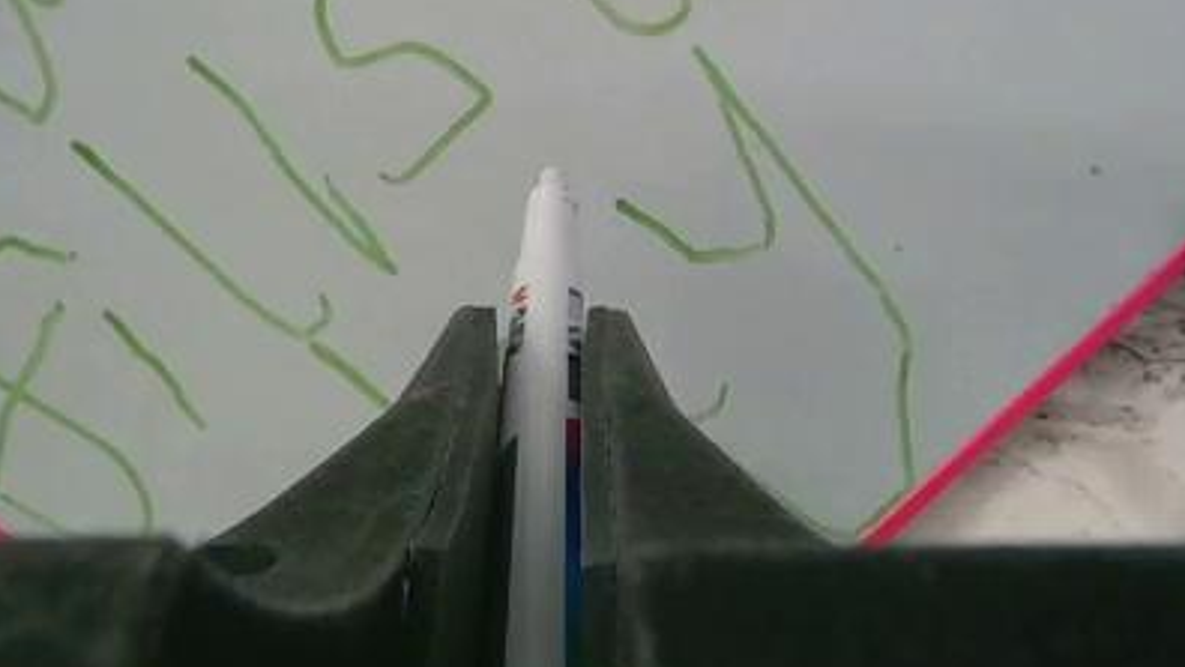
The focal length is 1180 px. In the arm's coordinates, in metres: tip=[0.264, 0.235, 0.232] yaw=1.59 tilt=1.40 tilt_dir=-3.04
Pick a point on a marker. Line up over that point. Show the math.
Marker: pixel (543, 246)
Spot straight below the gripper: (552, 341)
Error right in the image ≈ -0.005 m
Error up in the image ≈ 0.017 m
Image right, in the arm's axes = (cos(yaw), sin(yaw)) = (cos(1.59), sin(1.59)) = (-0.019, 1.000)
Image up, in the arm's axes = (-sin(yaw), cos(yaw)) = (-1.000, -0.019)
Move = error right · image right + error up · image up = -0.005 · (-0.019, 1.000) + 0.017 · (-1.000, -0.019) = (-0.017, -0.005) m
New position = tip + move = (0.264, 0.235) + (-0.017, -0.005) = (0.247, 0.230) m
Length of the move = √((-0.017)² + (-0.005)²) = 0.018 m
Lined up to begin with (within 0.02 m)? 0.018 < 0.02, so yes
